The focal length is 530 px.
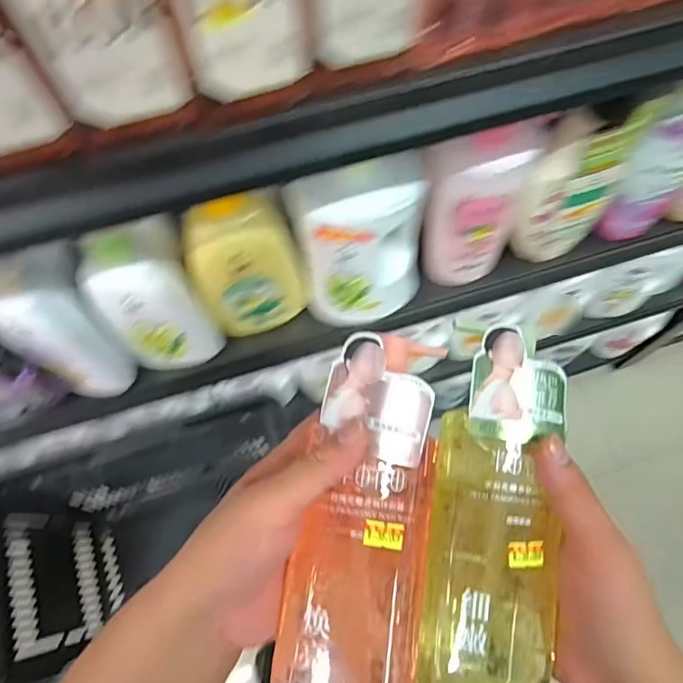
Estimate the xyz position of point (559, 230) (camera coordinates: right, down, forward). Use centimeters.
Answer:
(26.3, -13.3, 63.2)

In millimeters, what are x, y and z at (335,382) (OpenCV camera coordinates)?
(-4, 24, 301)

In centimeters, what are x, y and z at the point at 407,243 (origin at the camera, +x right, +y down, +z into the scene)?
(7.2, -10.6, 57.6)

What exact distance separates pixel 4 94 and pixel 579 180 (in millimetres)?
505

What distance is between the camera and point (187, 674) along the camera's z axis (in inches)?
10.68

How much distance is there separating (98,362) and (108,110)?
346 mm

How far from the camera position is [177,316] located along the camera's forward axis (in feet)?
1.799

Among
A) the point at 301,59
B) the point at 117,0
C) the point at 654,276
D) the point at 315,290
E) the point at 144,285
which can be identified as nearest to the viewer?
the point at 117,0

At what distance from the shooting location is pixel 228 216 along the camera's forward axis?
482mm

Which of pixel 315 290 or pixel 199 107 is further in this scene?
pixel 315 290

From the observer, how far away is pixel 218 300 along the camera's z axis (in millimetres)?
563

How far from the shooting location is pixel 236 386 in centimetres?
87.3

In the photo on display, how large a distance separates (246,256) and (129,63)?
24.2 centimetres

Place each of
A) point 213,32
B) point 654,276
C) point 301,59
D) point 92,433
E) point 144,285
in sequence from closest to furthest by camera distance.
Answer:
point 213,32
point 301,59
point 144,285
point 92,433
point 654,276

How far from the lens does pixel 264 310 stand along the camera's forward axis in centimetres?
60.9

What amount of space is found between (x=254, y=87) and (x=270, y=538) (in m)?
0.252

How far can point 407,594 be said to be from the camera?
0.947 feet

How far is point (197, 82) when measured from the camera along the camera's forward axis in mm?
299

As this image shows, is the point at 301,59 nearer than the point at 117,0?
No

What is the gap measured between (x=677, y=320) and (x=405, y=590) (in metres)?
1.302

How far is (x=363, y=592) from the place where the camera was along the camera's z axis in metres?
0.292

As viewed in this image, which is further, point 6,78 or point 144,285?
point 144,285

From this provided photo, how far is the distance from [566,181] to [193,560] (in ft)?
1.646
